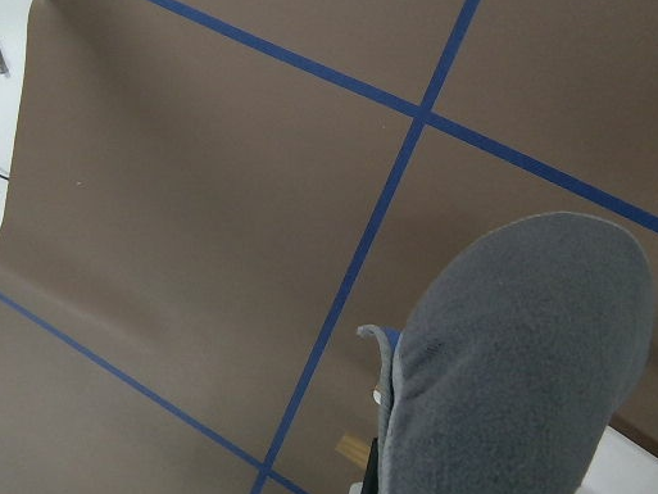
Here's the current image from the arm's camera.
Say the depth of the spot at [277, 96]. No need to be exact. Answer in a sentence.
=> The spot at [277, 96] sits about 517mm away.
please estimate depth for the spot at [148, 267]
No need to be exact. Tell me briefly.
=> Depth: 619mm.
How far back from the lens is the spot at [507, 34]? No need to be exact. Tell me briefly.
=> 436mm or so.
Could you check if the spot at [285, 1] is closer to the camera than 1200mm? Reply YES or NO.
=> YES
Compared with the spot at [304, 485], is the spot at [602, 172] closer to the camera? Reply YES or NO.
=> YES
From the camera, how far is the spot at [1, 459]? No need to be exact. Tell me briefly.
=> About 799mm from the camera.
